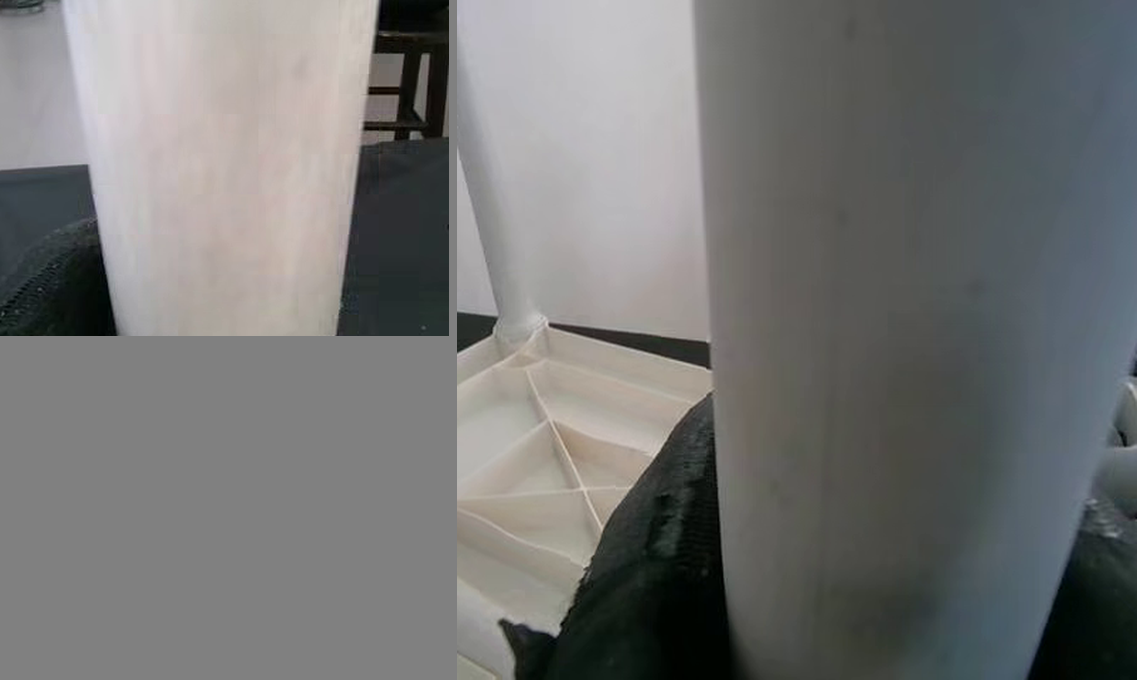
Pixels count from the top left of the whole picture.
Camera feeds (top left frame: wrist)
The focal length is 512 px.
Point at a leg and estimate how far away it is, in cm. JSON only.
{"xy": [235, 188], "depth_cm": 5.5}
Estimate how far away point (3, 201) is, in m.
0.378
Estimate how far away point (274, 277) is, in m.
0.061
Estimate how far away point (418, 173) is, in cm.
45.2
